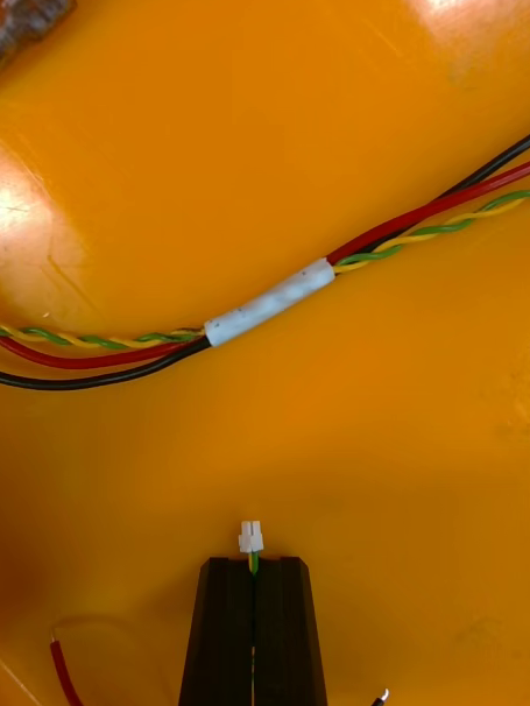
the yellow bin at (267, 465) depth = 9.3 cm.
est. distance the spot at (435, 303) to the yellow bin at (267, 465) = 4.5 cm.
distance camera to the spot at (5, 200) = 7.5 cm.
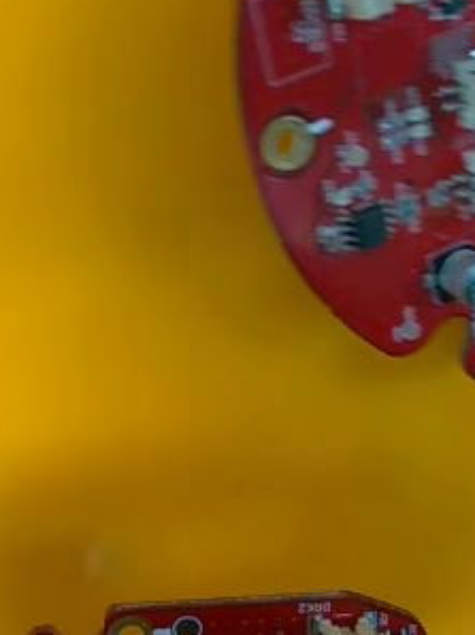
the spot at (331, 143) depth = 9.5 cm.
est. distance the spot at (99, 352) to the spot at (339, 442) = 4.1 cm.
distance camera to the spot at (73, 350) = 11.5 cm.
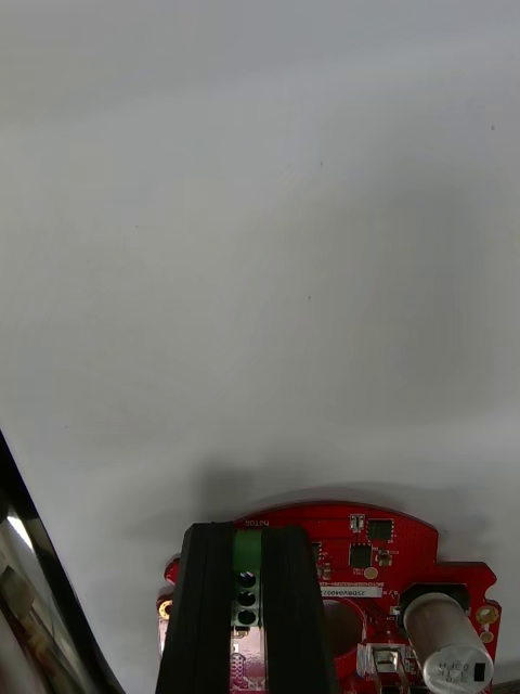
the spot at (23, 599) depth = 10.3 cm.
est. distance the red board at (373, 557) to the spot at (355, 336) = 6.0 cm.
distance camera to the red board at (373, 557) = 11.0 cm.
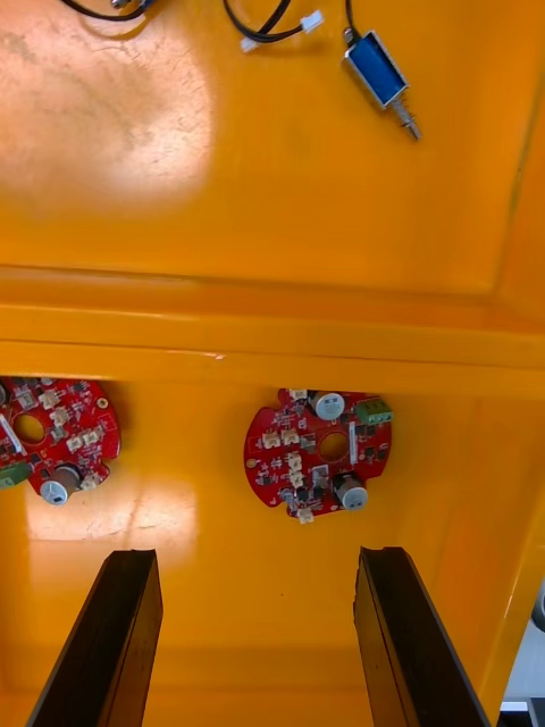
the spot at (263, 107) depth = 21.4 cm.
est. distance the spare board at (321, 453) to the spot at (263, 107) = 19.0 cm.
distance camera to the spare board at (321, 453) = 26.7 cm.
